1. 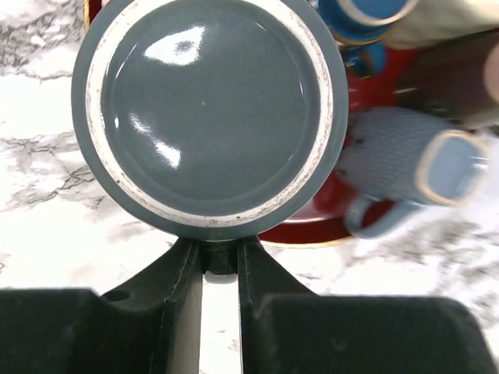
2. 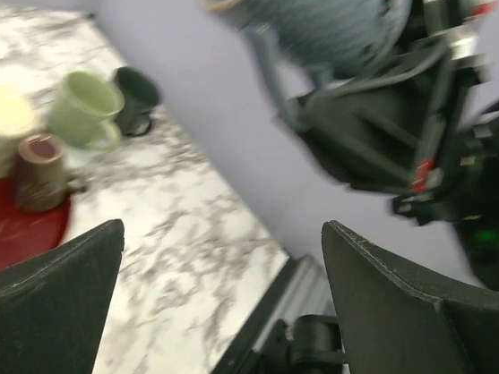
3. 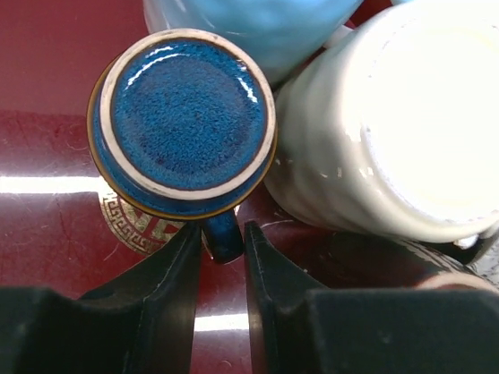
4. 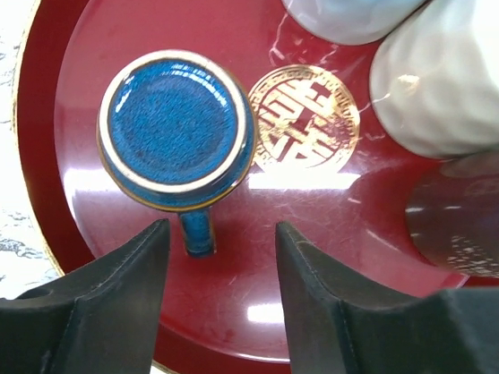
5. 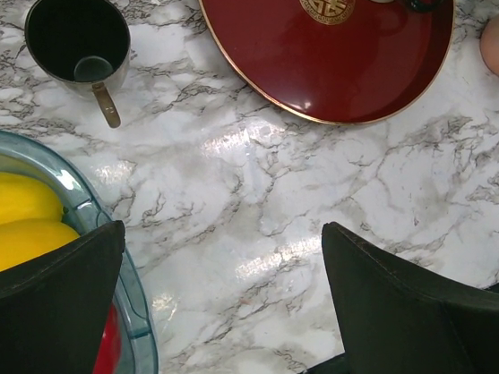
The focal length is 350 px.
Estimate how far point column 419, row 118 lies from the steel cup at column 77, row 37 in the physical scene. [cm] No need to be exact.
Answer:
37 cm
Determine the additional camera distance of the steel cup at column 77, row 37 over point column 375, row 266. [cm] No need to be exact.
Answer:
18 cm
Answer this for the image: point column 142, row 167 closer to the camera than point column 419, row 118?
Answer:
Yep
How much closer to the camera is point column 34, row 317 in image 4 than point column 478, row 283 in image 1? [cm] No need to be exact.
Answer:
30 cm
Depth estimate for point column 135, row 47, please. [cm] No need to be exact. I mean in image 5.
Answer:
33 cm
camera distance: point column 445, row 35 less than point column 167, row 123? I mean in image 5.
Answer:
Nope
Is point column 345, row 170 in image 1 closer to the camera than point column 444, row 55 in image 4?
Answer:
Nope
